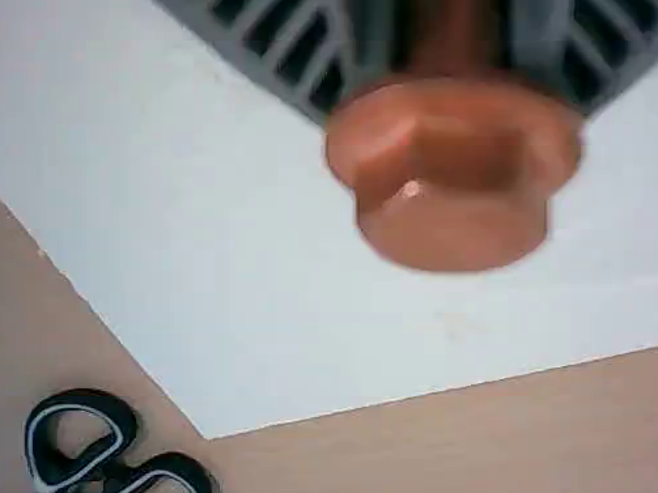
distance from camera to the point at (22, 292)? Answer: 246mm.
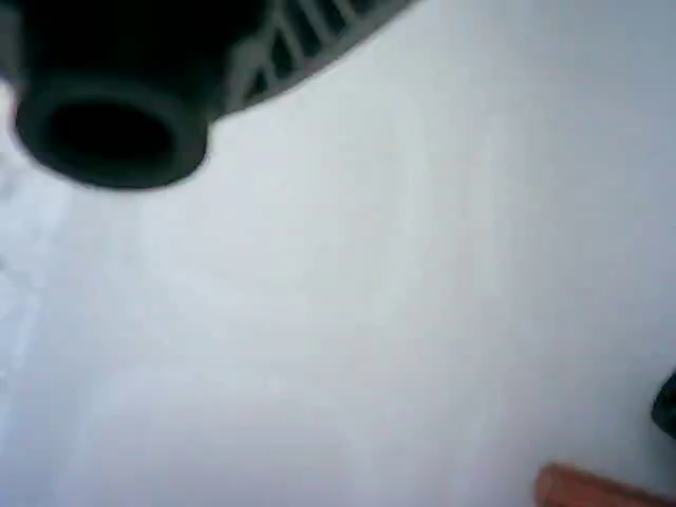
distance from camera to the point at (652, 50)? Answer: 193mm.
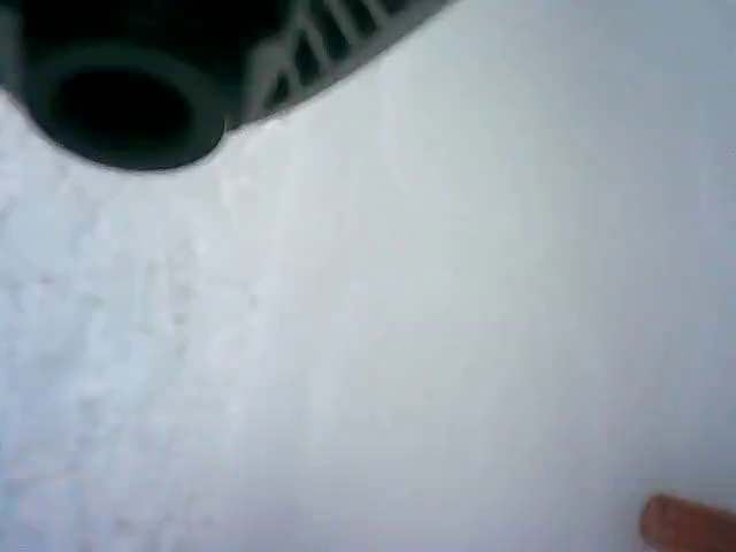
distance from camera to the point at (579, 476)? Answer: 252mm.
